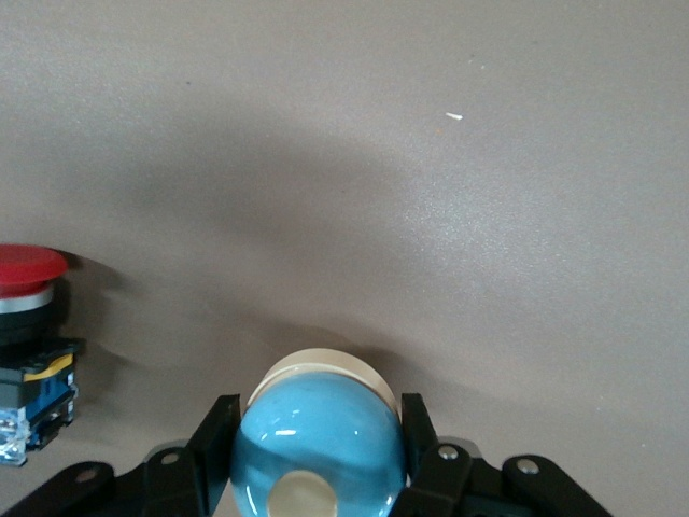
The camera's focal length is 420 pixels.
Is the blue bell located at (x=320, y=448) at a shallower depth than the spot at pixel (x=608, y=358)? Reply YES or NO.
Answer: YES.
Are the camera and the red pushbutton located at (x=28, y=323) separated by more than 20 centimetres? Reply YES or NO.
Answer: NO.
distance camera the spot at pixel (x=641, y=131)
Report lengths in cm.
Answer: 16.2 centimetres.
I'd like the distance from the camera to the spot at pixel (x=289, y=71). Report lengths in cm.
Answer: 15.9 centimetres.
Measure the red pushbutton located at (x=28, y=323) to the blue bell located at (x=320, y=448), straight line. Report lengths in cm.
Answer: 11.7 centimetres.
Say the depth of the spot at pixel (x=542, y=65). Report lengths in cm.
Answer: 15.9 centimetres.
